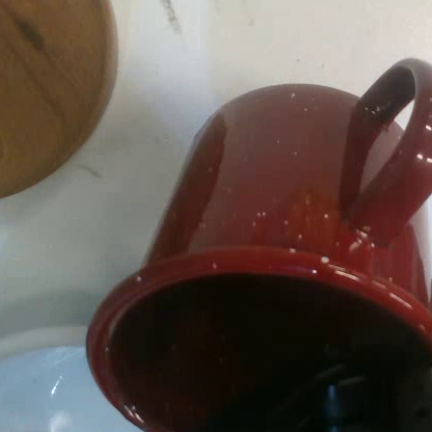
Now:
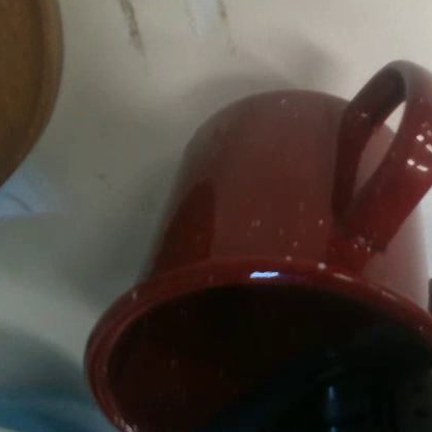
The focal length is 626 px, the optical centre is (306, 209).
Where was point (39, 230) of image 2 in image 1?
[108, 192]
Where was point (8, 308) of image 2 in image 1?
[87, 265]
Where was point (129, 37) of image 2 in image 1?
[168, 23]
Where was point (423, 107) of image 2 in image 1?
moved
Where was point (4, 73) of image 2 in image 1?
[74, 58]
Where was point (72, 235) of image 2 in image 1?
[135, 194]
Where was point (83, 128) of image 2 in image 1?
[138, 101]
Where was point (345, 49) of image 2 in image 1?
[341, 9]
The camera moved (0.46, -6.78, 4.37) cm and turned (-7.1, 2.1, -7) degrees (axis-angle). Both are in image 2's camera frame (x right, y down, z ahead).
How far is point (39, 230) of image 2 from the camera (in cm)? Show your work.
In image 1: (108, 192)
Lens distortion: small
Without the rotation = (108, 192) rotated by (7.1, -2.1, 7) degrees = (88, 87)
Shift in y = 87 − 230 = -143 px
Pixels from centre = 87 − 209 = -122 px
Depth = (focal length × move down − pixels from centre × move ahead) ÷ shift = (626 × (-6.78) − (-122) × 4.37) ÷ (-143) = (-4244.28 − (-533.14)) ÷ (-143) = -3711.14 ÷ (-143) = 26.0 cm
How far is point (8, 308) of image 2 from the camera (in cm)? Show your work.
In image 1: (87, 265)
Lens distortion: too large to triangulate
Depth ≈ 27.1 cm
